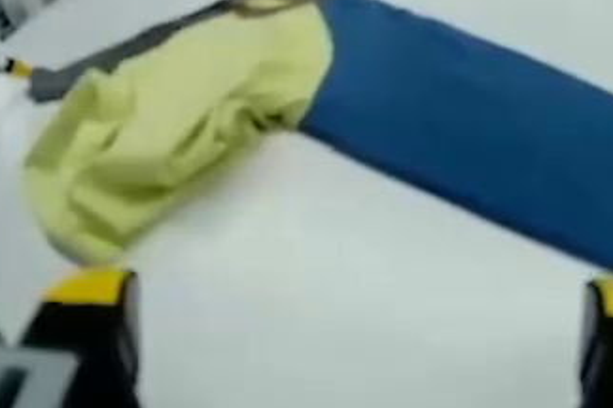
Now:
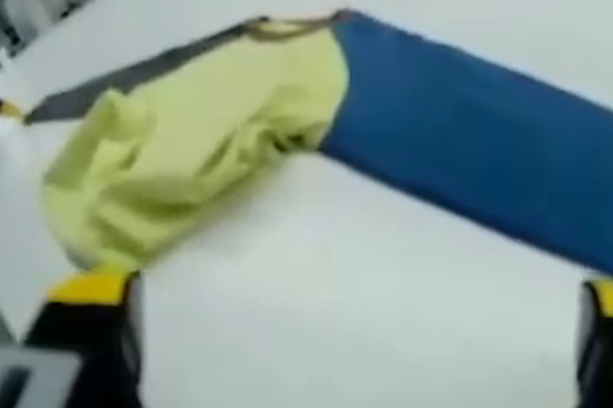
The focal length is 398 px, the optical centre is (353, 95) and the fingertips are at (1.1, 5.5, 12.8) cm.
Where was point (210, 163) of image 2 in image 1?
[186, 142]
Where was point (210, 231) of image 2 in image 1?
[188, 212]
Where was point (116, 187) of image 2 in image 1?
[93, 169]
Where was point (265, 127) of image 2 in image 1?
[243, 105]
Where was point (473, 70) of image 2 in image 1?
[462, 47]
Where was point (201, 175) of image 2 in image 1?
[176, 155]
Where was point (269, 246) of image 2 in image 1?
[247, 229]
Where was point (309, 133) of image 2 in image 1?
[289, 111]
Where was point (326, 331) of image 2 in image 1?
[306, 319]
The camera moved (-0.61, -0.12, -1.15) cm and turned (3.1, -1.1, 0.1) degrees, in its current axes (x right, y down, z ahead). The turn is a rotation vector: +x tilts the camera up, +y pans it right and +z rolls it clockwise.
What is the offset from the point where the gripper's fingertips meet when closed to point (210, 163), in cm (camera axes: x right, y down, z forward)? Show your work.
Same point in image 1: (186, 142)
Lens distortion: too large to triangulate
Depth ≈ 23.3 cm
Right of the camera ≈ -8.8 cm
Down from the camera ≈ 4.2 cm
From the fingertips = (right, down, depth) − fingertips = (-8.8, 4.2, 23.3) − (1.1, 5.5, 12.8) = (-9.9, -1.3, 10.5) cm
Is that point where the fingertips would close? no
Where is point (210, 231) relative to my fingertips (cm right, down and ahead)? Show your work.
Same point in image 1: (188, 212)
Lens distortion: too large to triangulate
Depth ≈ 22.5 cm
Right of the camera ≈ -8.8 cm
Down from the camera ≈ 8.4 cm
From the fingertips = (right, down, depth) − fingertips = (-8.8, 8.4, 22.5) − (1.1, 5.5, 12.8) = (-9.9, 2.9, 9.7) cm
Is that point where the fingertips would close? no
